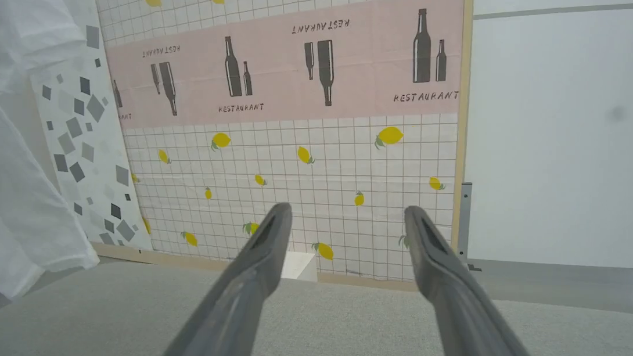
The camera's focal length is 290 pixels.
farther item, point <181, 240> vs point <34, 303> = Point <181, 240>.
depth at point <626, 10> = 27.2 inches.
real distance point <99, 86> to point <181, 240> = 27.1 inches.
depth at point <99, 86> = 45.9 inches.
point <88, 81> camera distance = 46.4 inches.
